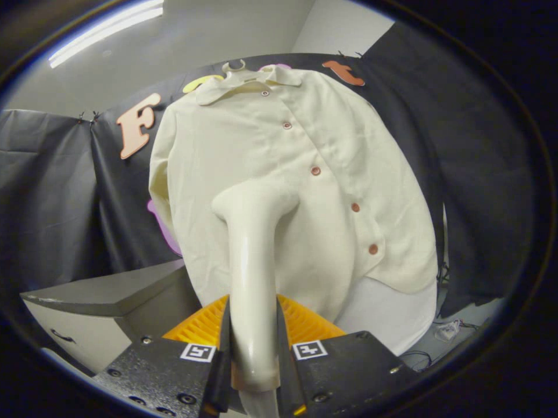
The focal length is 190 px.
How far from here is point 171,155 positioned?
0.262 meters

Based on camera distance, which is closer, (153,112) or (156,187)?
(156,187)

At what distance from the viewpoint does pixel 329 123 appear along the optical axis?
30.0 centimetres

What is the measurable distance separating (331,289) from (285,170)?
200 mm

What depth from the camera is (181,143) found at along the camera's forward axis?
26.9 centimetres

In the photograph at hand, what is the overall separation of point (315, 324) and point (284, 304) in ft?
0.114

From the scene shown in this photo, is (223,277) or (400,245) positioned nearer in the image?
(223,277)

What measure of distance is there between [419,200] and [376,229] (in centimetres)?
11.4

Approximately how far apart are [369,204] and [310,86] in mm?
303

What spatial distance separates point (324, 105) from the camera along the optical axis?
311mm

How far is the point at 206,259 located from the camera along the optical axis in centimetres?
22.8

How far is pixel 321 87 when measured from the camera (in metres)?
0.329

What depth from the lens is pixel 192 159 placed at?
263 mm

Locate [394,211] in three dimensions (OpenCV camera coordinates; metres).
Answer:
(0.186, 0.002, 0.266)

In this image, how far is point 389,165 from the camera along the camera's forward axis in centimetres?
28.6

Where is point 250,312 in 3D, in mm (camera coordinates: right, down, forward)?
(-17, 76, 104)
